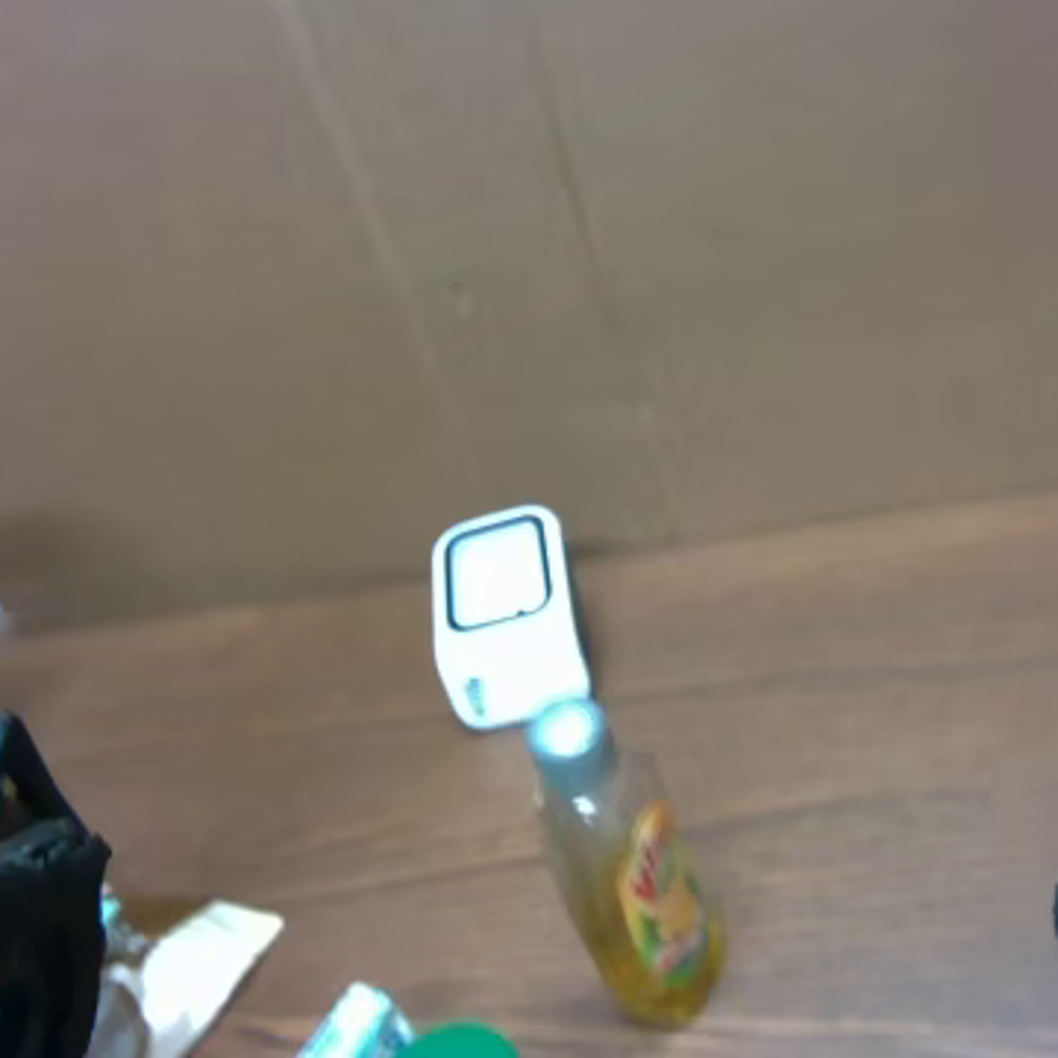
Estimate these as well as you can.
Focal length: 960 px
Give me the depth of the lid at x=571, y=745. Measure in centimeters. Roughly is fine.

Roughly 35 cm

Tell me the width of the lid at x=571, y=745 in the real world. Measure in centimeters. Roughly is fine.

Roughly 3 cm

